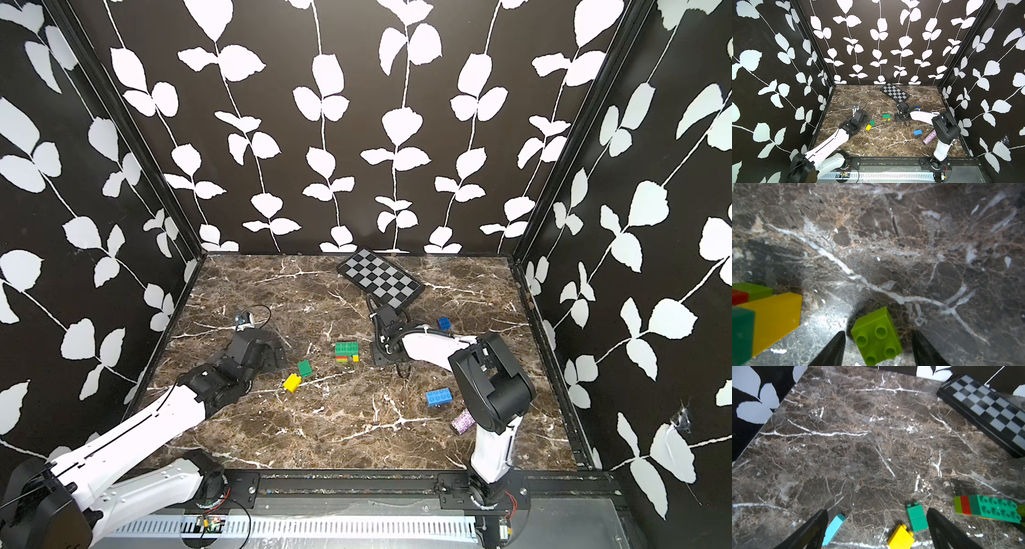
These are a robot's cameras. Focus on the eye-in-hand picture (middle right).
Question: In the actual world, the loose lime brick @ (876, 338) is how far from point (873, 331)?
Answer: 5 millimetres

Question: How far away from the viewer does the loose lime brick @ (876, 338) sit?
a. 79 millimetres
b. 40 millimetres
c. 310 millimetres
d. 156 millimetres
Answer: a.

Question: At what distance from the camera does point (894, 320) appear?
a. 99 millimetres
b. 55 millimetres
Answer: a.

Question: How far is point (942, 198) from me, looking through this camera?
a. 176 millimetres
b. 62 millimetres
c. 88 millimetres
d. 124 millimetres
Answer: c.

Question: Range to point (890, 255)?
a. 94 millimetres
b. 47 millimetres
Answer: a.

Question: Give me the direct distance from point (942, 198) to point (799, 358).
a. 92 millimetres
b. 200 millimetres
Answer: b.

